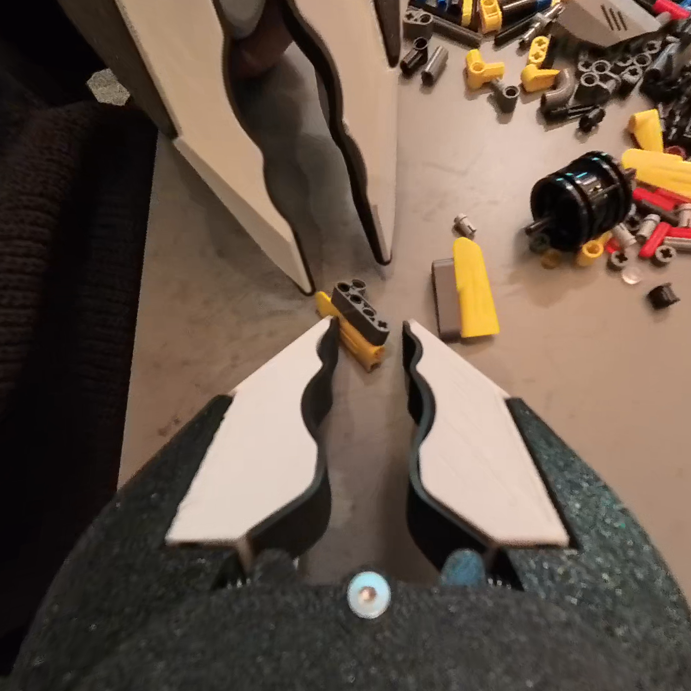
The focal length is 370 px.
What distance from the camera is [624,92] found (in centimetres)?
16.1

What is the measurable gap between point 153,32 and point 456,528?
149 millimetres

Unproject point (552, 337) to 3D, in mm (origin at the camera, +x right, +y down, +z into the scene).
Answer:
(84, -3, 142)

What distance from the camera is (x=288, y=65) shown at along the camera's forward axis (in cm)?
20.9

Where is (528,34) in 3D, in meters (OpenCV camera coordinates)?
(0.089, -0.148, 0.176)

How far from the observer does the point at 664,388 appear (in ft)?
0.418

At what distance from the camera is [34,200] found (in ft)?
0.533

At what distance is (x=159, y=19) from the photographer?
4.41 inches

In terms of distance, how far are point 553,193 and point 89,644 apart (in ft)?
0.579

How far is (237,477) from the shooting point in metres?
0.075

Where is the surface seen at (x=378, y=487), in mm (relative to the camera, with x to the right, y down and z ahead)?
(14, 56, 141)

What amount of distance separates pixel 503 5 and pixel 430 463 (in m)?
0.228

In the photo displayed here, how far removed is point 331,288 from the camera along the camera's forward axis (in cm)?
16.8

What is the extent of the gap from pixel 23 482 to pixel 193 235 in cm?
12.7

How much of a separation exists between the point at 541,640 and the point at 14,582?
0.739 ft

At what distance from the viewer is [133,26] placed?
11.2 centimetres

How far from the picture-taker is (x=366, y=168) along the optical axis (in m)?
0.134

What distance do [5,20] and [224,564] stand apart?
316mm
